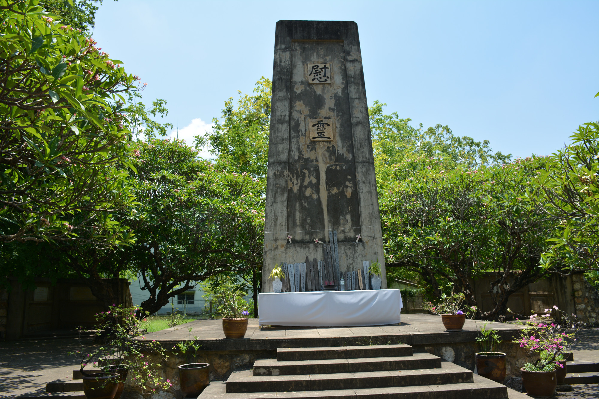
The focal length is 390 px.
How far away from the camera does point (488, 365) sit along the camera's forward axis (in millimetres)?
5121

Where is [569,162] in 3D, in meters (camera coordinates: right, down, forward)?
(3.89, -0.53, 5.61)

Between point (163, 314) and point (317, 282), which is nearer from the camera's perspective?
point (317, 282)

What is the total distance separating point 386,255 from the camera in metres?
11.6

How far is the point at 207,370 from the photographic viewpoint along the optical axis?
16.4 feet

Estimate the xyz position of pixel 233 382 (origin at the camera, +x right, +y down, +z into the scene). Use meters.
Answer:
(-0.75, 2.09, 4.45)

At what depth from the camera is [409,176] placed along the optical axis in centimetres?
1437

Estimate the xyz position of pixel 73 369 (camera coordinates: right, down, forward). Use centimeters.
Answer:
(-444, 334, 764)

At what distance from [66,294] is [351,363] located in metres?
13.3

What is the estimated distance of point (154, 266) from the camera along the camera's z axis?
1255 centimetres

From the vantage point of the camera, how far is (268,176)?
809cm

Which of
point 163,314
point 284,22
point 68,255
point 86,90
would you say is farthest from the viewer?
point 163,314

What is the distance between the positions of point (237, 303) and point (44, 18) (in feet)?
15.0

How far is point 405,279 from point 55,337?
1437 centimetres

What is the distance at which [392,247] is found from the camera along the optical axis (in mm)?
11531

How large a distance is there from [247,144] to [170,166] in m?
7.53

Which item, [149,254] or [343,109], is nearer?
[343,109]

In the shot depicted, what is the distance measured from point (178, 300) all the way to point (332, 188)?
1001 inches

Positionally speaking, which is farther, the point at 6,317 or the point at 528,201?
the point at 6,317

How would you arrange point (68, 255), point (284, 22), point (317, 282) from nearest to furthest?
point (317, 282)
point (284, 22)
point (68, 255)

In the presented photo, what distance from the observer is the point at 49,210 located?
5.55 metres

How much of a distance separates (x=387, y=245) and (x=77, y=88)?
9.56 metres

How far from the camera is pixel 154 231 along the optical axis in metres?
11.2
